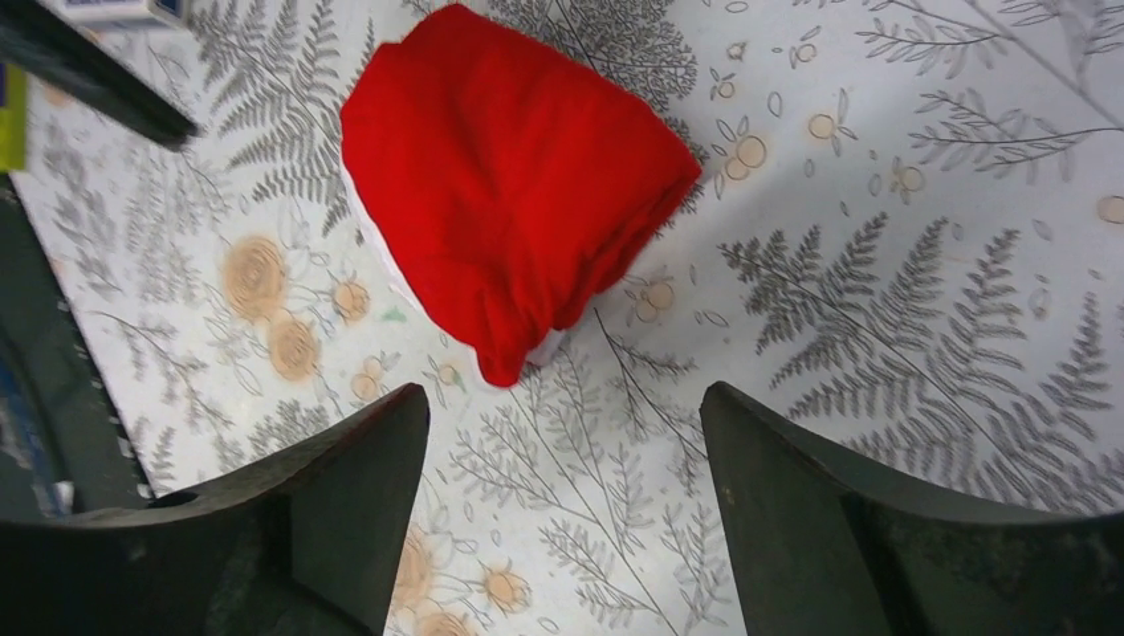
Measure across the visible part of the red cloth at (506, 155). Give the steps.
Real size ≈ 9.0 cm
Endpoints: (398, 262), (591, 72)
Size in pixels = sqrt((591 - 398)^2 + (262 - 72)^2) = 271 px
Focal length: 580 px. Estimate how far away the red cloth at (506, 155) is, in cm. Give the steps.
Distance = focal length * real size / size in pixels = 580 * 9.0 / 271 = 19.3 cm
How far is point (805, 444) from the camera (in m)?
0.10
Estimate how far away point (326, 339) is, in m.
0.26
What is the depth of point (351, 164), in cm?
20.1
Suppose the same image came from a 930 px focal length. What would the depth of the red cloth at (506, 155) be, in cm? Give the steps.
Distance = focal length * real size / size in pixels = 930 * 9.0 / 271 = 30.9 cm
